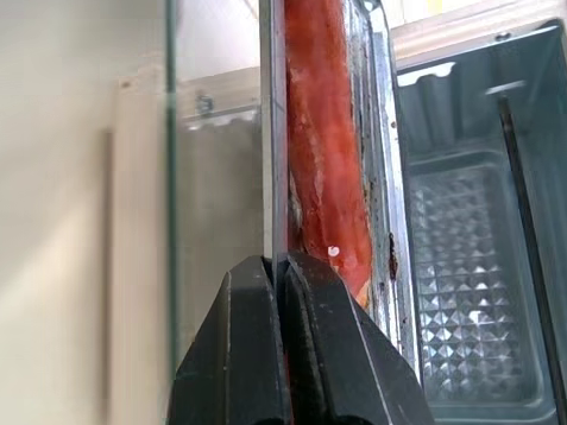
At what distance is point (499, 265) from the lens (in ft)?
1.23

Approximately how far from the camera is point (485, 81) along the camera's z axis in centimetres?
30.0

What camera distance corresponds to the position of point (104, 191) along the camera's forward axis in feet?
0.70

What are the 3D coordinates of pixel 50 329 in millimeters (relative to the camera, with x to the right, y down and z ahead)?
(-89, 45, 171)

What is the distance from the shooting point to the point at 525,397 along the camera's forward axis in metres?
0.32

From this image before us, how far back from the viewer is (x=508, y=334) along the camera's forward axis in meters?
0.35

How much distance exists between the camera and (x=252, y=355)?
0.214ft

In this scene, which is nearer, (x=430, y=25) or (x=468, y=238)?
(x=430, y=25)

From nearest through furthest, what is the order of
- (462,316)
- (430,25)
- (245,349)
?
(245,349)
(430,25)
(462,316)

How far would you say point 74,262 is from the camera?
7.46 inches

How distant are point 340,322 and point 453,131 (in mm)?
330

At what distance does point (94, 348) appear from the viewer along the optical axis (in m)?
0.19

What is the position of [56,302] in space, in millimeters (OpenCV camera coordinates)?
(-89, 35, 177)

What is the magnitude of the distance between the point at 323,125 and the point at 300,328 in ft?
0.20

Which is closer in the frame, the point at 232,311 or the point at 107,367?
the point at 232,311

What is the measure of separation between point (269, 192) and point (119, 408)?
0.14 meters

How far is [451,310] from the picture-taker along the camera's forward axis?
0.39 metres

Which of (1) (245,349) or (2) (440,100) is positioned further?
(2) (440,100)

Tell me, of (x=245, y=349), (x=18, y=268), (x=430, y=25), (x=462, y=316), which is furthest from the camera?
(x=462, y=316)

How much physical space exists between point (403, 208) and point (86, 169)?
0.15m

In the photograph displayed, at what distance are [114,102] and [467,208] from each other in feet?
0.95

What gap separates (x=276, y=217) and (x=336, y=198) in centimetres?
1.9

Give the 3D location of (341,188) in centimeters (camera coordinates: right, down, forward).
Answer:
(1.4, -0.6, 11.4)
